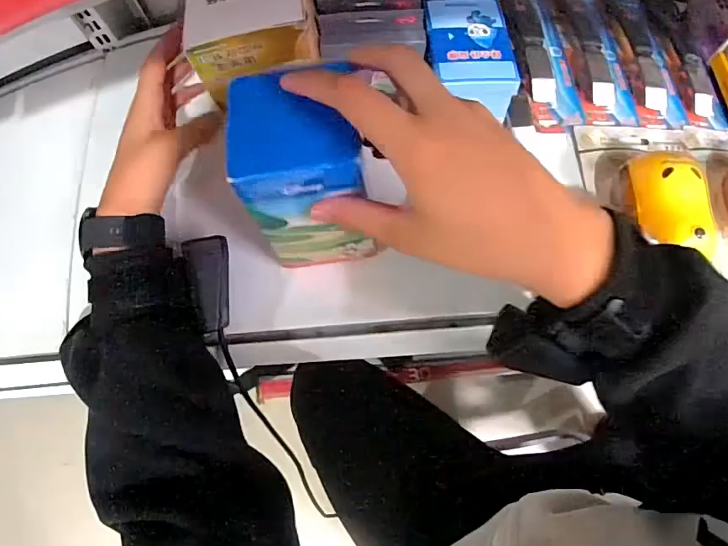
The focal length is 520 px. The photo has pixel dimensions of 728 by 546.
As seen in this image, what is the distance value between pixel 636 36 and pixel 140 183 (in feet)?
1.573

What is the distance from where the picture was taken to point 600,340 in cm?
24.8

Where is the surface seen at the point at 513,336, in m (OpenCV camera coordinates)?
(0.084, 0.034, 0.279)

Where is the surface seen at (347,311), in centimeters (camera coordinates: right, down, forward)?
(-1.3, 3.0, 39.9)

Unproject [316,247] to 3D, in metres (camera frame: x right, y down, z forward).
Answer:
(-0.033, -0.018, 0.361)

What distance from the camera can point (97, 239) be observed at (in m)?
0.344

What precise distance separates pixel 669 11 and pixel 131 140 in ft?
1.773

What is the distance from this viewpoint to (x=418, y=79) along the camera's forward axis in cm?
24.5

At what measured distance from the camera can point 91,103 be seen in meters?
0.459

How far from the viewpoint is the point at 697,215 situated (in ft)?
1.084

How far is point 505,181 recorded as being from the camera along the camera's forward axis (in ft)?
0.752

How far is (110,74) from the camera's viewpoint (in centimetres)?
46.8

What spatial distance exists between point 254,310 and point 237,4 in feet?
0.750

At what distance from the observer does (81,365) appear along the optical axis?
32.6 cm

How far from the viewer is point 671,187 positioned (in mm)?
334

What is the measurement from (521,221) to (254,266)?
0.761ft
